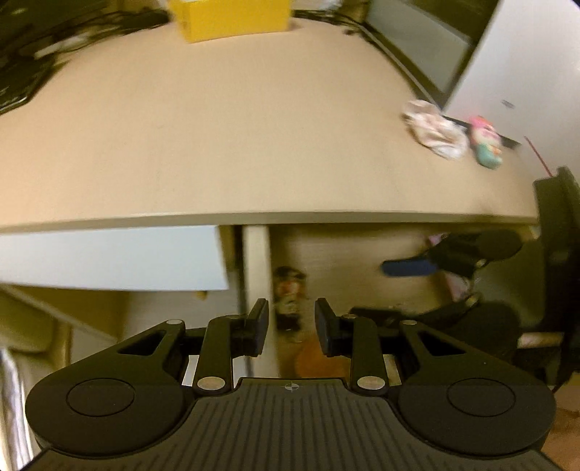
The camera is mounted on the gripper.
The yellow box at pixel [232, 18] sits 13in from the camera.
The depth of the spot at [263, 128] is 10in.
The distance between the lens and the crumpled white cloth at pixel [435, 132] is 10in.
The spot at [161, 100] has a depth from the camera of 10in.
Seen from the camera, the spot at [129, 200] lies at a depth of 7in.
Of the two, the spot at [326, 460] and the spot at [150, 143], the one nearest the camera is the spot at [326, 460].
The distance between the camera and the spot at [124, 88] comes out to 10in.
